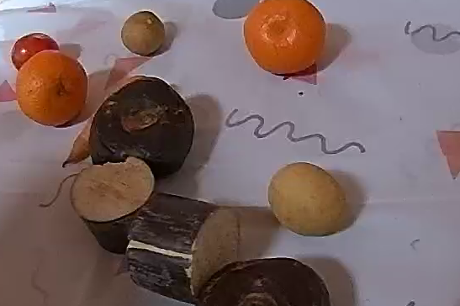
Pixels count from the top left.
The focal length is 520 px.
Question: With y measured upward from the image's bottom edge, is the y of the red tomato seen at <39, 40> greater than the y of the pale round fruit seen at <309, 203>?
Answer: yes

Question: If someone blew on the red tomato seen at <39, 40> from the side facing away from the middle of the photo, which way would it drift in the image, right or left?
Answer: right

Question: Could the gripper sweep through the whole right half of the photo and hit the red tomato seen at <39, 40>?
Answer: no

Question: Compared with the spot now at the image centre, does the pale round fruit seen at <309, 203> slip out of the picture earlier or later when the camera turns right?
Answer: later

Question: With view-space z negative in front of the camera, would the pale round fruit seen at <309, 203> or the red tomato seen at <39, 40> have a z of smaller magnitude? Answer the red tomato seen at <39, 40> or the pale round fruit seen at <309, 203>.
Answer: the pale round fruit

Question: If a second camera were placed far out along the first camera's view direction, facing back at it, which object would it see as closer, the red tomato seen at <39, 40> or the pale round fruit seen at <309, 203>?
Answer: the red tomato

